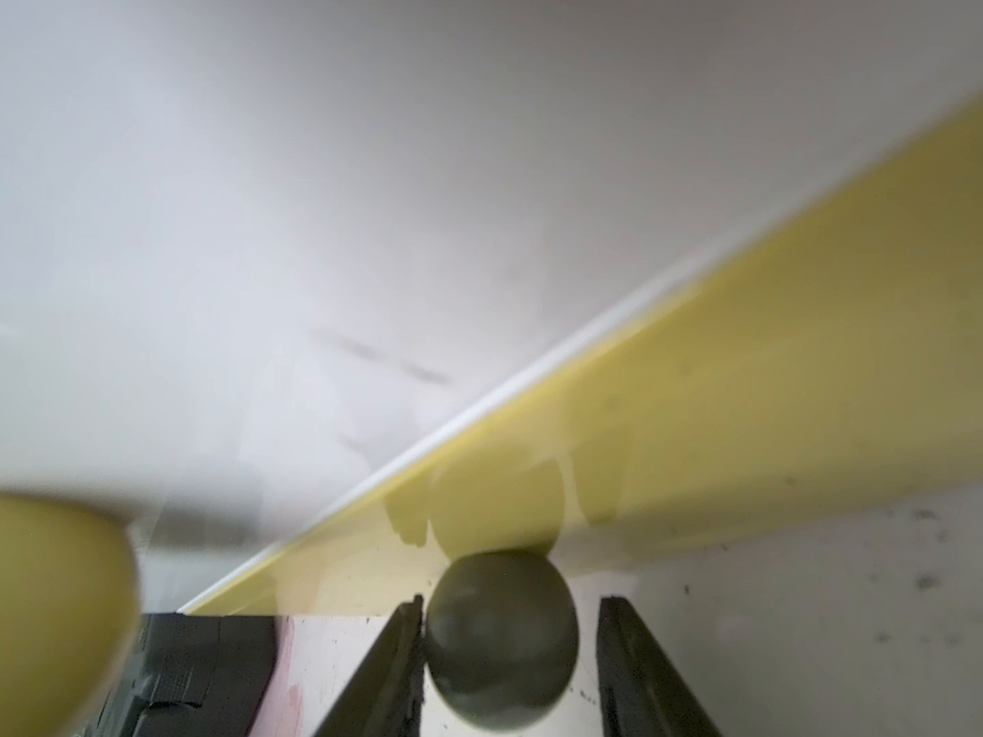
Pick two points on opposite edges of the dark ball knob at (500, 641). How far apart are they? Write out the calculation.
Physical size ≈ 2.7 cm
Edge pixels: (426, 641), (578, 641)
Size in pixels = 578 - 426 = 152 px
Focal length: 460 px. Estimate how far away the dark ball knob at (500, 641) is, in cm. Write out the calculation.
Distance = focal length · physical size / size in pixels = 460 · 2.7 / 152 = 8.2 cm
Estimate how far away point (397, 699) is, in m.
0.073
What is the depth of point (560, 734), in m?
0.111
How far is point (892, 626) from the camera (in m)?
0.072
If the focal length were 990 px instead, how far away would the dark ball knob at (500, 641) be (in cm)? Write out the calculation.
Distance = focal length · physical size / size in pixels = 990 · 2.7 / 152 = 17.6 cm
